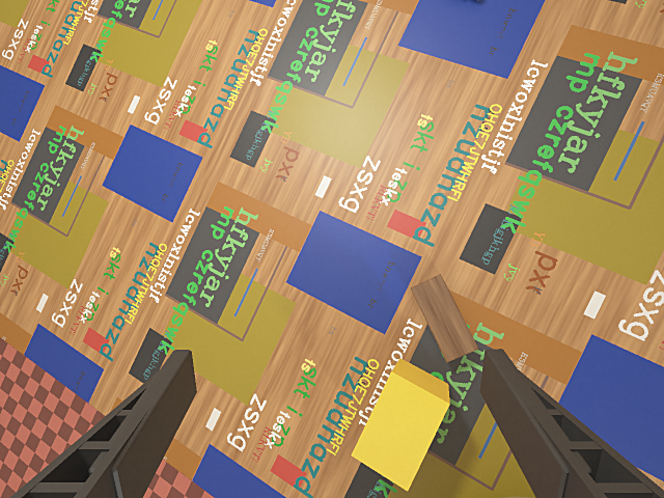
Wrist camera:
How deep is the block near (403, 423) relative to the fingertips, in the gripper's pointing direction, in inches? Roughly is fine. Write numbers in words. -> Three inches
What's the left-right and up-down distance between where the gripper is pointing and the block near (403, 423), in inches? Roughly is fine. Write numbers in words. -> Right by one inch / down by three inches
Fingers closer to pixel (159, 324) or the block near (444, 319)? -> The block near (444, 319)
